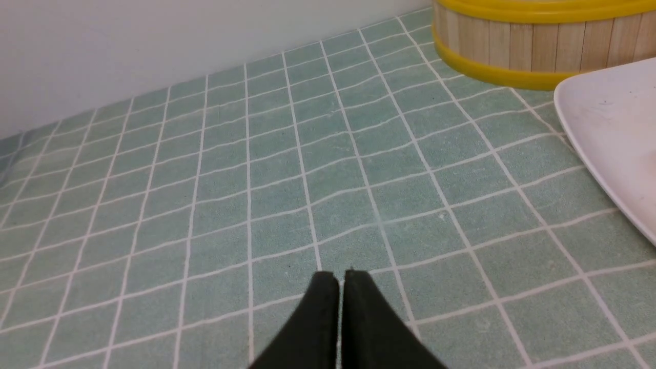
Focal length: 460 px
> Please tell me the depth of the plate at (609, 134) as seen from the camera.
0.317 metres
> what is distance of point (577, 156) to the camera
0.317 metres
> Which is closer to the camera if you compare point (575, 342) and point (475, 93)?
Point (575, 342)
